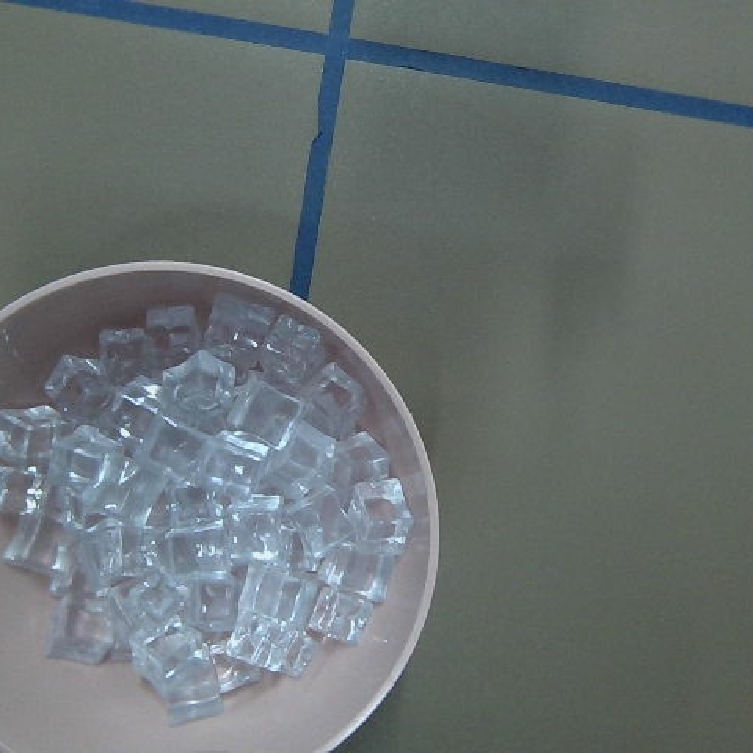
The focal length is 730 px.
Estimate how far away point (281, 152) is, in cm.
35.8
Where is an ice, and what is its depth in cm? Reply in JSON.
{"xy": [27, 432], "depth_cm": 30.9}
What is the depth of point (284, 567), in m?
0.315
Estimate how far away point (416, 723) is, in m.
0.373
